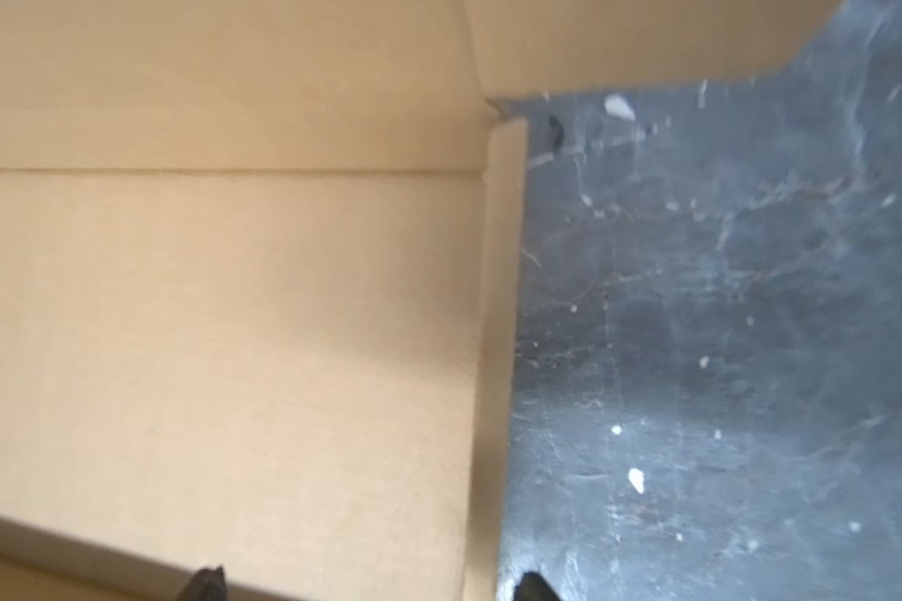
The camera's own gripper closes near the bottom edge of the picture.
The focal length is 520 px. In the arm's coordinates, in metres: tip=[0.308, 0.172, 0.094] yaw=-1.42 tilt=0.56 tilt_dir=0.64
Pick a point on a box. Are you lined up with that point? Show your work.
Box: at (232, 289)
Going straight down, the gripper lands at: (447, 466)
Gap right in the picture: about -0.080 m
Gap up in the picture: about 0.055 m
Picture right, in the arm's axes = (cos(yaw), sin(yaw)) = (cos(-1.42), sin(-1.42)) = (0.150, -0.989)
Picture up, in the arm's axes = (-sin(yaw), cos(yaw)) = (0.989, 0.150)
Move = gap right * picture right + gap up * picture up = -0.080 * (0.150, -0.989) + 0.055 * (0.989, 0.150) = (0.042, 0.087) m
New position = tip + move = (0.308, 0.172) + (0.042, 0.087) = (0.350, 0.259) m
Length of the move = sqrt(0.042^2 + 0.087^2) = 0.097 m
Lined up (within 0.02 m)? 0.097 >= 0.02, so no
